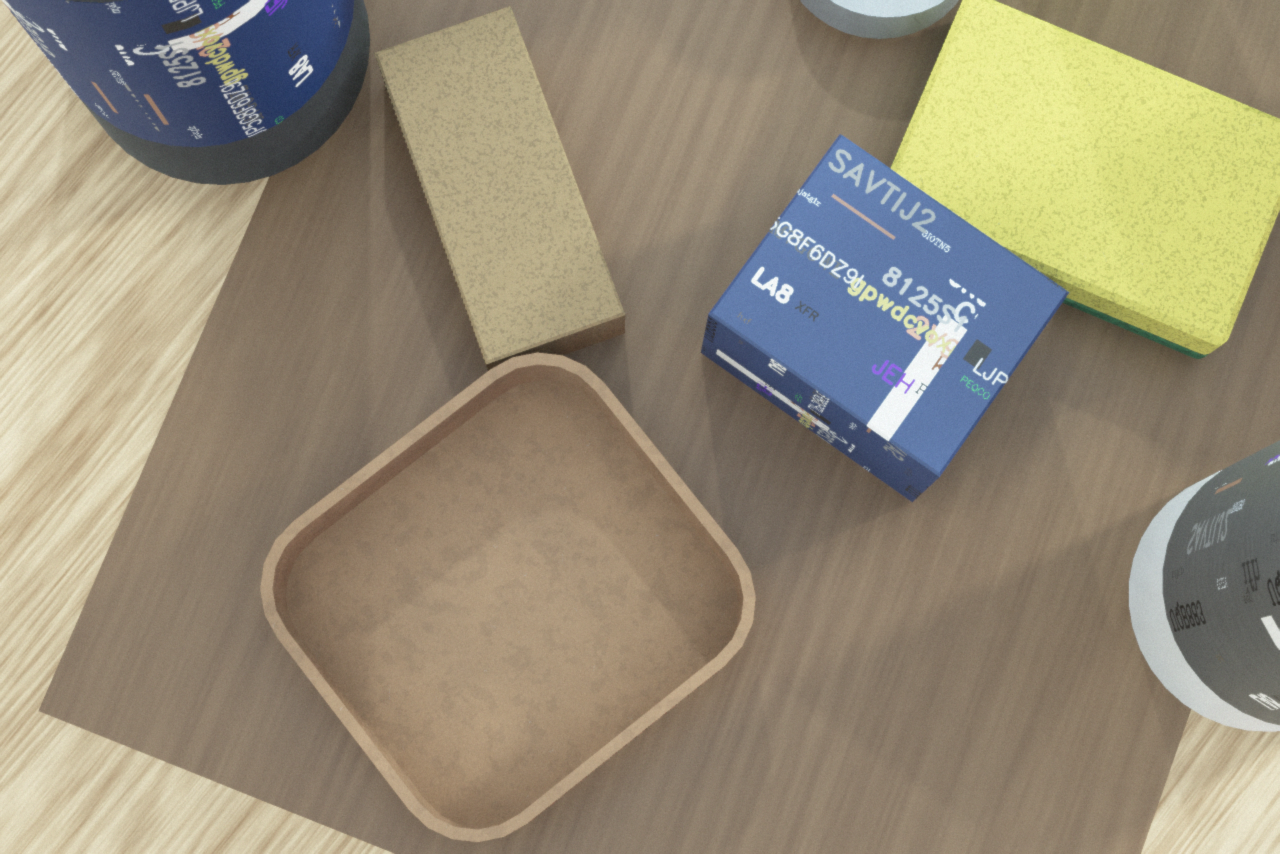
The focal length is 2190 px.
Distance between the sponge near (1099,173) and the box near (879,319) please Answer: 3.5 in
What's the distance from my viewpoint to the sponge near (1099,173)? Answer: 24.7 in
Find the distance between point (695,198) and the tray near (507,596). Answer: 5.1 in
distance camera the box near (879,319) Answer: 23.2 in
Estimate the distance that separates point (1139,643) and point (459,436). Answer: 8.1 in
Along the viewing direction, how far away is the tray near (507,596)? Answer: 24.8 in
